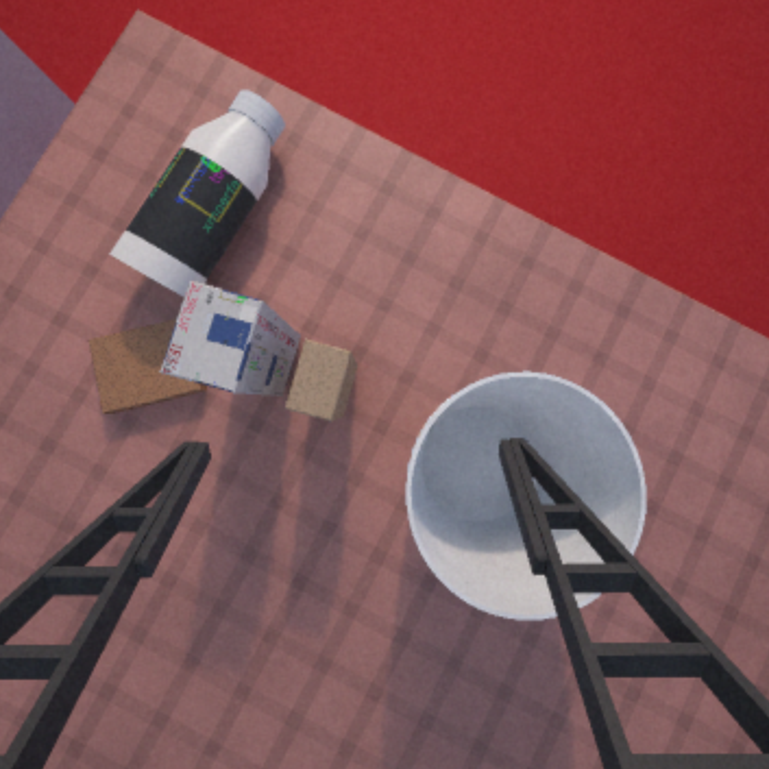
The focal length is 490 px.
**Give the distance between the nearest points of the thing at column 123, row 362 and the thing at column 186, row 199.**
0.010 m

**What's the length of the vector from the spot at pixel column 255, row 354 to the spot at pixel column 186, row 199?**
0.106 m

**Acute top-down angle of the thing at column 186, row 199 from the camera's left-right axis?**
60°

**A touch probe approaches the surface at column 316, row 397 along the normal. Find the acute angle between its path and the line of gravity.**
0°

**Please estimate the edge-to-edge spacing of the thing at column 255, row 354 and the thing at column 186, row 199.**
0.030 m

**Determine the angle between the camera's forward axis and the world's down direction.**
2°

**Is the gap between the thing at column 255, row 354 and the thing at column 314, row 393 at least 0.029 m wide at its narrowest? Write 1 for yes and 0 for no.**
0

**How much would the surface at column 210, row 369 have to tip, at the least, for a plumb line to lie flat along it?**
90°

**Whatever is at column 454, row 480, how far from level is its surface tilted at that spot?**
0°

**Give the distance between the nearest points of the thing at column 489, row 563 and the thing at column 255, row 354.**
0.074 m

